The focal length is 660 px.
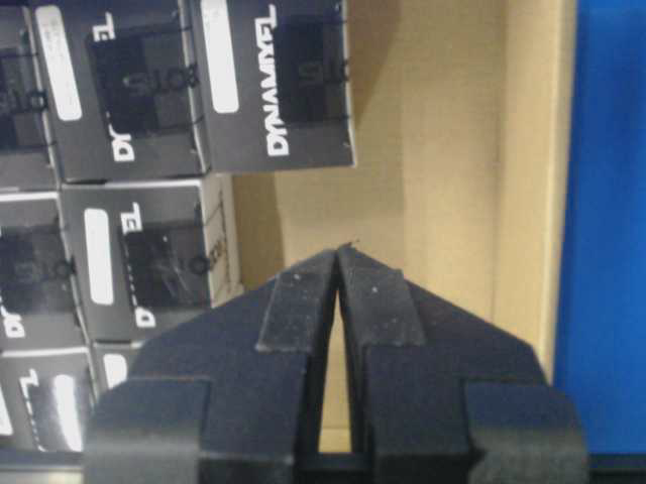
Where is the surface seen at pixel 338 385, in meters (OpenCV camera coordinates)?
(0.008, 0.062, 0.307)

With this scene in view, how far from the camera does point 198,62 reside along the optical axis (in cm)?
21.1

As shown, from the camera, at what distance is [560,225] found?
20.5 cm

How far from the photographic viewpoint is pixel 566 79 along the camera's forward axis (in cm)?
19.2

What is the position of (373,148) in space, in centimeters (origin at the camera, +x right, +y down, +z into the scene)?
(2.2, -4.3, 27.2)

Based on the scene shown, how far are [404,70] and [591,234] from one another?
0.104 metres

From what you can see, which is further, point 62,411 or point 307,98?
point 62,411

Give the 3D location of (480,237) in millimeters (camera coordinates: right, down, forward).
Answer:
(69, -6, 284)

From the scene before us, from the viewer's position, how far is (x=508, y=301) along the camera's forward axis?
265mm

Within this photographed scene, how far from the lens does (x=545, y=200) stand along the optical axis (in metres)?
0.204

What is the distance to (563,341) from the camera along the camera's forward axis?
29.1 centimetres

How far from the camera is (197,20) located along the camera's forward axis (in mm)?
206

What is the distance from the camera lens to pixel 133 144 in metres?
0.219

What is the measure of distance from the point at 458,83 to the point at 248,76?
94 millimetres

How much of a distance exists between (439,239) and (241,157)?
0.105 metres

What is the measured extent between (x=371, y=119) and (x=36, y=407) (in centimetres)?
17.6

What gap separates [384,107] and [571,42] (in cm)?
8.9

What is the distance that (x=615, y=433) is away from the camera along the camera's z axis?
11.99 inches

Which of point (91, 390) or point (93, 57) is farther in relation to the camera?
point (91, 390)

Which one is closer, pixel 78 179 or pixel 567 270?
pixel 78 179

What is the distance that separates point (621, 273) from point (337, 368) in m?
0.130
